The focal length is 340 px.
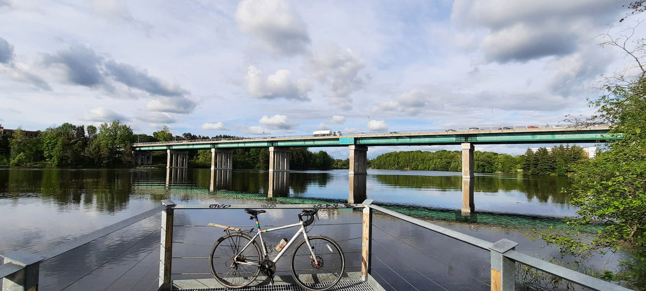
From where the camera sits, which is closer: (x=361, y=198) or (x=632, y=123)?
(x=632, y=123)

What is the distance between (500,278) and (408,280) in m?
7.56

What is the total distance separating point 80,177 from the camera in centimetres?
4715

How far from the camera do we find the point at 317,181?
60.8 m

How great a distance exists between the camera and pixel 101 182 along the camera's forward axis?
130 ft

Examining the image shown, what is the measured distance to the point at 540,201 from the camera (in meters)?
32.8

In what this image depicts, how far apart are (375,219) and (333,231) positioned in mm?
5073

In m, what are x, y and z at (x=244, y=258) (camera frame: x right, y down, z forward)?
(-1.32, 1.90, 5.64)

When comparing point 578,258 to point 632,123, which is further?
point 578,258

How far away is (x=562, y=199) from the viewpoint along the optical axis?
115 ft

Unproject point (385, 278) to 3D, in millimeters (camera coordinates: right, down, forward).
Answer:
(1752, 3712, 9407)

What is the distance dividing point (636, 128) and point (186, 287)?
29.9 ft

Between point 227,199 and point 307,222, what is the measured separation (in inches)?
972

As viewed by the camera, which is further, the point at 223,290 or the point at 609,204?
the point at 609,204

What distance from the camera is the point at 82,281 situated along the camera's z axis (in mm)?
8821

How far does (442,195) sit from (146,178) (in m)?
44.5

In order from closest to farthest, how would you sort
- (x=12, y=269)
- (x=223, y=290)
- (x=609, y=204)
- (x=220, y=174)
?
(x=12, y=269)
(x=223, y=290)
(x=609, y=204)
(x=220, y=174)

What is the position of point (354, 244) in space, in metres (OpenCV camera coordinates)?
(1.18, 3.75, 12.75)

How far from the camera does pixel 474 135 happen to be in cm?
4963

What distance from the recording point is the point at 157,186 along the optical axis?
128 ft

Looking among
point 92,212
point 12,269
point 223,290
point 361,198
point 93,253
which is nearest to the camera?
point 12,269

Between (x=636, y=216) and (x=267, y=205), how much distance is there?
8450 mm

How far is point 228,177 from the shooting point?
62.2 meters
